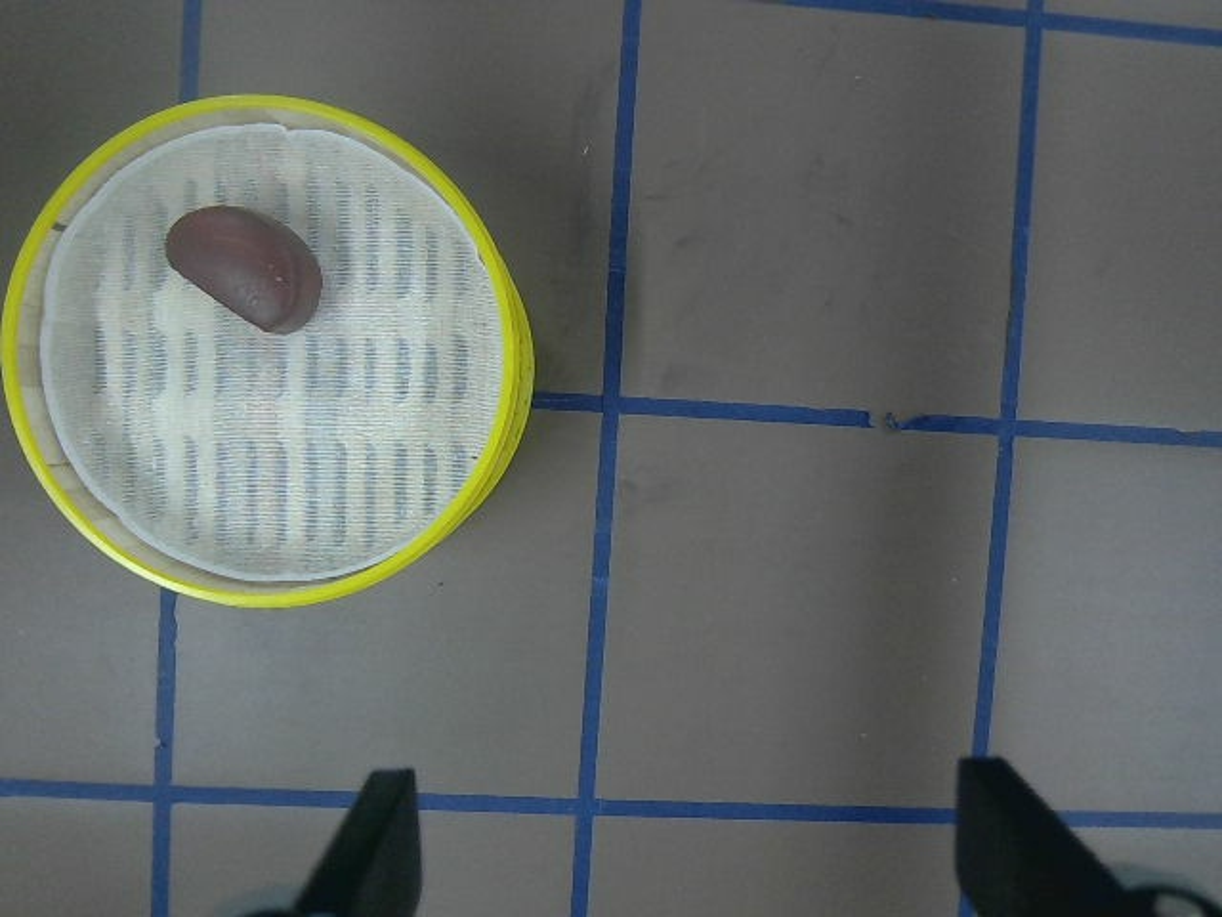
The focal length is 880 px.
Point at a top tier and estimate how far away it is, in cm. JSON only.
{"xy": [382, 421], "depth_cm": 41.8}
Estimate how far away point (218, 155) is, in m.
0.396
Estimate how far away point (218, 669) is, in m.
0.507
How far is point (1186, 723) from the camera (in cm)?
54.7
